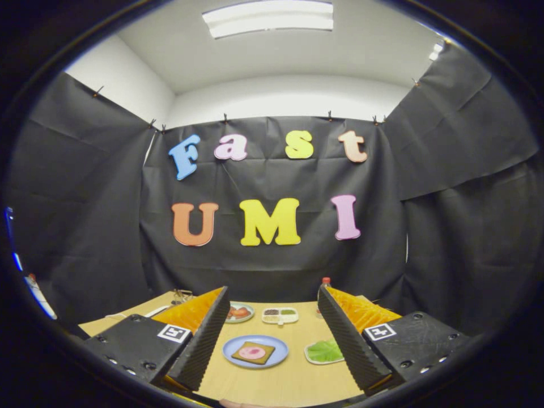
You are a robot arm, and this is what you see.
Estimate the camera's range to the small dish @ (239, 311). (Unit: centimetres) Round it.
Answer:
Approximately 68 centimetres.
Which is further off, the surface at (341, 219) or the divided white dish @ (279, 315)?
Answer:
It would be the surface at (341, 219).
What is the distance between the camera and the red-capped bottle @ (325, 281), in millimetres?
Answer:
Roughly 659 millimetres.
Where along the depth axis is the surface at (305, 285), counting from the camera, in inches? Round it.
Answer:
Close to 39 inches.
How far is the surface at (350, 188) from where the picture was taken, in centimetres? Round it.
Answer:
It's roughly 108 centimetres from the lens.
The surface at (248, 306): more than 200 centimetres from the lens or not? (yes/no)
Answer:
no
